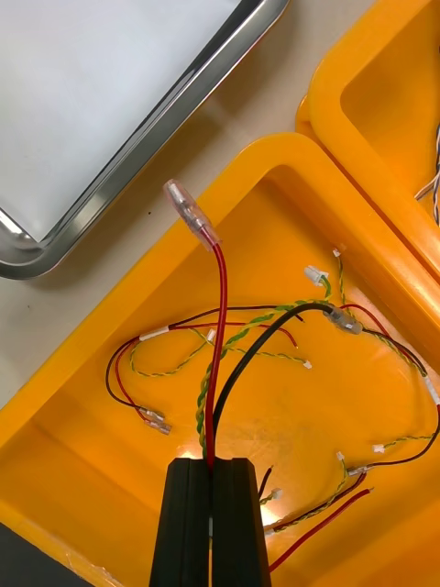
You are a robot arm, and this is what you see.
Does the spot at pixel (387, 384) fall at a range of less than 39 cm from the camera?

yes

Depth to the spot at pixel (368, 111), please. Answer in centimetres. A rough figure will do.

22

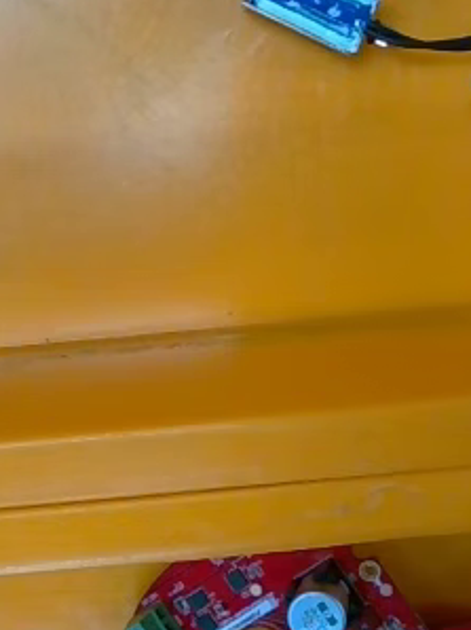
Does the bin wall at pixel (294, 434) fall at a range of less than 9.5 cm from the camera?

no

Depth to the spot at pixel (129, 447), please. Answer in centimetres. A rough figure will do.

17

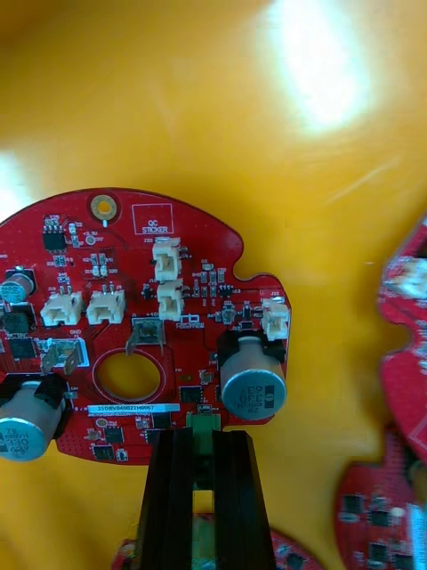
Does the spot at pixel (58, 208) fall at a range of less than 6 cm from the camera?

no

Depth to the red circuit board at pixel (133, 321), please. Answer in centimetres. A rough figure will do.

9

